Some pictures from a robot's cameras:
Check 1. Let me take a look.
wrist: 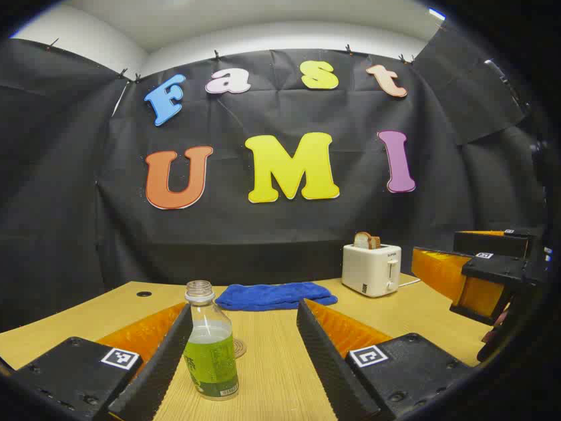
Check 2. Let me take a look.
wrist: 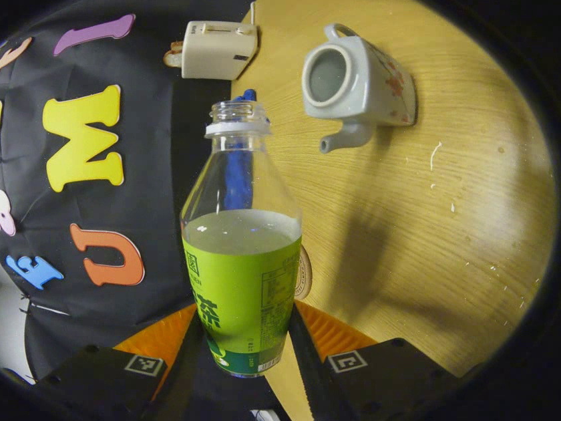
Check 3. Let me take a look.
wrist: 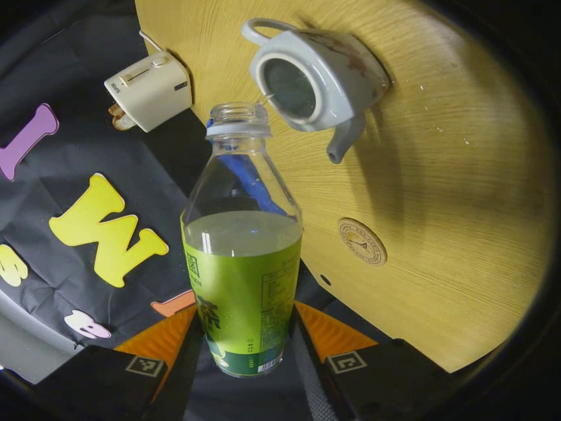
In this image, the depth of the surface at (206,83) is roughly three hundred fifteen millimetres.
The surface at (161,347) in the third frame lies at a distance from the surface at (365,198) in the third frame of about two hundred forty-nine millimetres.
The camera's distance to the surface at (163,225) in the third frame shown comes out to five hundred fifty-one millimetres.
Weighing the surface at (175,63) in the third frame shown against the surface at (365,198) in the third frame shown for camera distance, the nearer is the surface at (365,198) in the third frame shown.
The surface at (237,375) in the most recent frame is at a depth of one hundred three millimetres.
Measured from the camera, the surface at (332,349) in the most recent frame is seventy-six millimetres away.
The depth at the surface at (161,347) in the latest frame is sixty-seven millimetres.
